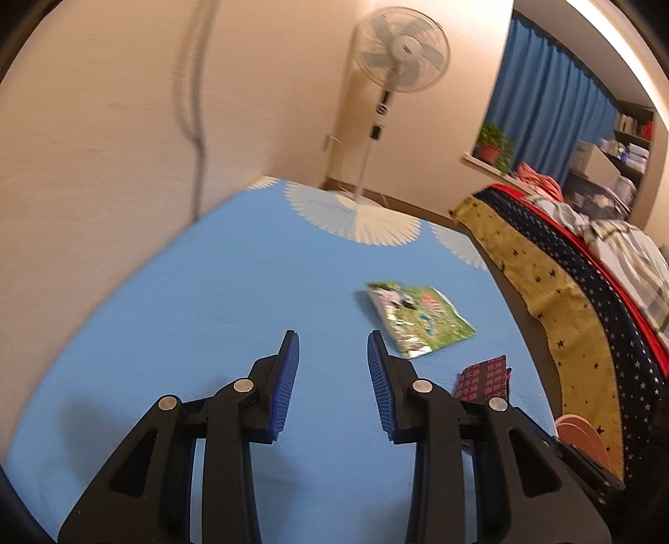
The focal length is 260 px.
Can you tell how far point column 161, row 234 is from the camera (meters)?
Depth: 0.240 m.

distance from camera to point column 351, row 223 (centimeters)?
Around 42.2 cm.

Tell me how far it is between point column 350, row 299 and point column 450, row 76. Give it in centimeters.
Approximately 146.6 cm.

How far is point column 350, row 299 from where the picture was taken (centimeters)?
27.4 cm or so.

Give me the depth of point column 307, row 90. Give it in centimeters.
The depth is 55.2 cm.

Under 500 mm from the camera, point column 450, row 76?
No

